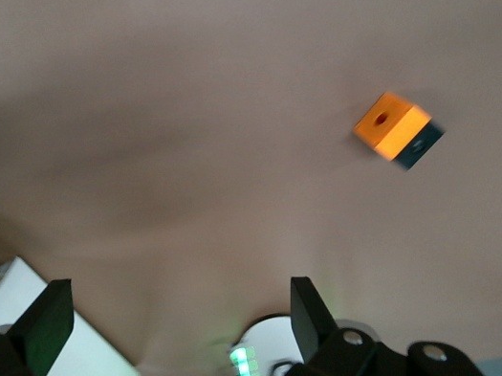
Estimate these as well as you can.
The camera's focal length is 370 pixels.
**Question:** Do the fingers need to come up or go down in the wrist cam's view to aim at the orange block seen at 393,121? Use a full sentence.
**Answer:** As shown by the wrist cam, the gripper reaches the orange block seen at 393,121 in aim by moving up.

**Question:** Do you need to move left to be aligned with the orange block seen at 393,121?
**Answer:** nope

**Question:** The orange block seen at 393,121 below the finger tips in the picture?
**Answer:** Nope.

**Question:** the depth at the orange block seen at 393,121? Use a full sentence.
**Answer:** The camera's distance to the orange block seen at 393,121 comes out to 49.5 cm.

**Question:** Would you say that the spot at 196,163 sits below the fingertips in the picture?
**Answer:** Nope.

